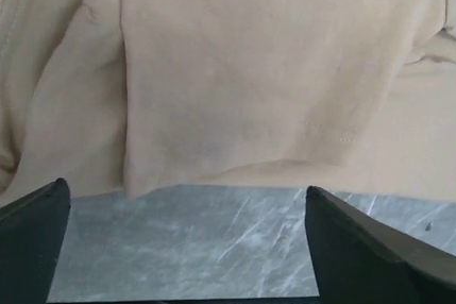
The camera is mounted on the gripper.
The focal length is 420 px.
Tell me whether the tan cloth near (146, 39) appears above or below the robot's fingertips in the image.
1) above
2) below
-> 1
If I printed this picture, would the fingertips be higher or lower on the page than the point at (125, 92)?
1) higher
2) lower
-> 2
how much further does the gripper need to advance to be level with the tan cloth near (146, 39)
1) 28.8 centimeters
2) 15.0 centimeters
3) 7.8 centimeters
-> 3
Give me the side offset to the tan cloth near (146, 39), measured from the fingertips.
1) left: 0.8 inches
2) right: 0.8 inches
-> 1
